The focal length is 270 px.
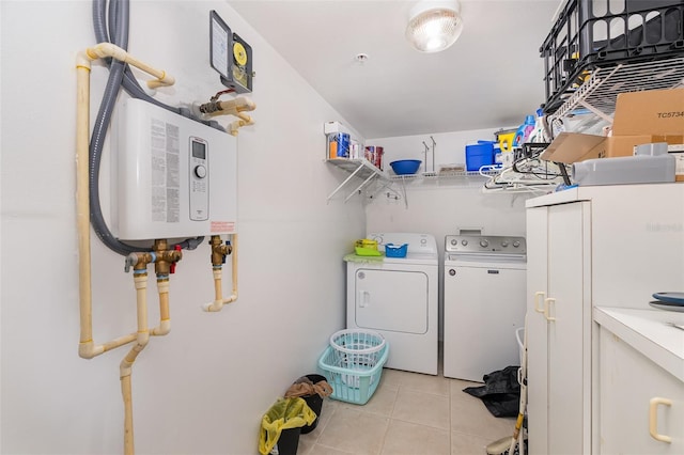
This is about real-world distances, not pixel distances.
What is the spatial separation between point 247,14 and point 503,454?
8.99ft

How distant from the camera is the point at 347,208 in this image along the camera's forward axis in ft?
9.48

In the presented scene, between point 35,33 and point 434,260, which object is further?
point 434,260

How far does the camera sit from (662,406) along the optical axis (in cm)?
57

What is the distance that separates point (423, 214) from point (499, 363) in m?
1.65

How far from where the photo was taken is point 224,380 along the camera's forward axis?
4.23ft

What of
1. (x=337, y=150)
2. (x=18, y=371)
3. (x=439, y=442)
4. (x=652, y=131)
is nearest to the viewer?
(x=18, y=371)

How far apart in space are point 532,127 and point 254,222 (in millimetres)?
1633

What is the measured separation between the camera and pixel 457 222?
124 inches

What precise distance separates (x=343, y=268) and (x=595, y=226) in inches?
85.0

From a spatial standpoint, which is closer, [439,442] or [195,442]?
[195,442]

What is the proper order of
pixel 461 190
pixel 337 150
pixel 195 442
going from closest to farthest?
pixel 195 442 < pixel 337 150 < pixel 461 190

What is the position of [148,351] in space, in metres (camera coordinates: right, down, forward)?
(-0.66, 0.43, 0.94)

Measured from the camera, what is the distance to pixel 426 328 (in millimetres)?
2494

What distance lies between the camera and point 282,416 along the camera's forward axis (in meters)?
1.58

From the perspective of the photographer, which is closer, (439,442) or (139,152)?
(139,152)

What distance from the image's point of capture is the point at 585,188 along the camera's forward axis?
33.2 inches

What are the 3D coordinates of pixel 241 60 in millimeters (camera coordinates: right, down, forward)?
(-483, -800, 1314)

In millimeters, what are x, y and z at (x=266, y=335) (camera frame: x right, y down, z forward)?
(-436, 627, 1590)

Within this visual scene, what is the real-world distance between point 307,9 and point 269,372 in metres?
1.92

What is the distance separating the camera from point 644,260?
78 cm

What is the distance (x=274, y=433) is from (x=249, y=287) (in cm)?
79

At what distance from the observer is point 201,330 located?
45.5 inches
